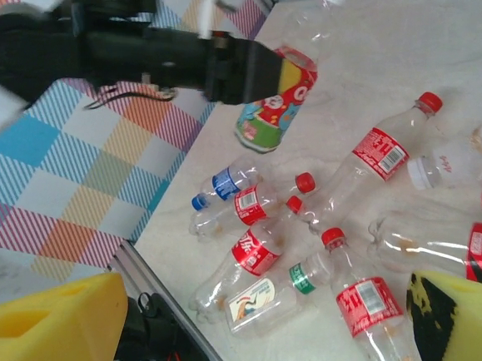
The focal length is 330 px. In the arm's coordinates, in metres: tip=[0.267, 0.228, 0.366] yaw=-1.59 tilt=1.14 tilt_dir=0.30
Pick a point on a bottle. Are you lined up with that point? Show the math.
Bottle: at (265, 121)
Going straight down, the gripper lands at: (457, 351)
Offset right in the picture ~ -0.106 m
Offset up in the picture ~ 0.230 m
Picture right, in the arm's axes = (cos(yaw), sin(yaw)) = (cos(-1.59), sin(-1.59)) = (-0.019, -1.000)
Picture up, in the arm's axes = (-sin(yaw), cos(yaw)) = (1.000, -0.019)
Move = offset right * picture right + offset up * picture up = -0.106 * (-0.019, -1.000) + 0.230 * (1.000, -0.019) = (0.232, 0.102) m
Goal = tip + move = (0.267, 0.228) + (0.232, 0.102) = (0.499, 0.330) m
Distance to move = sqrt(0.232**2 + 0.102**2) = 0.253 m
Lined up (within 0.02 m)? 0.253 >= 0.02, so no
